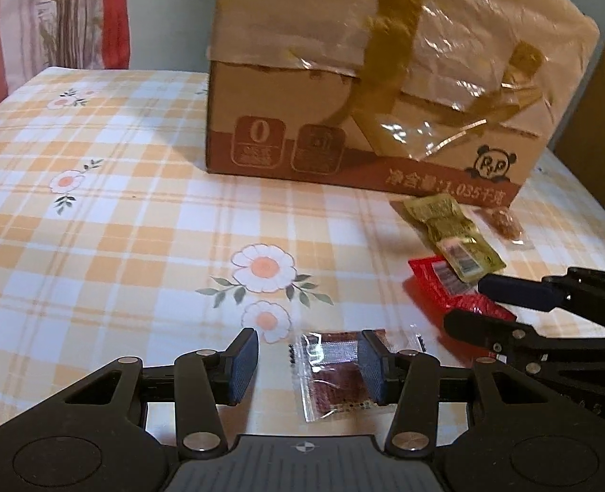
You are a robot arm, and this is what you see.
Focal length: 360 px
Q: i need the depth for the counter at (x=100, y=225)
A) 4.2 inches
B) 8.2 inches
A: B
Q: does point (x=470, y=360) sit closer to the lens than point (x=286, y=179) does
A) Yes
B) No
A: A
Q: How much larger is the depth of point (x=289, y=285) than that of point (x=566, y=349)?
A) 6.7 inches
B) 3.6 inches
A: B
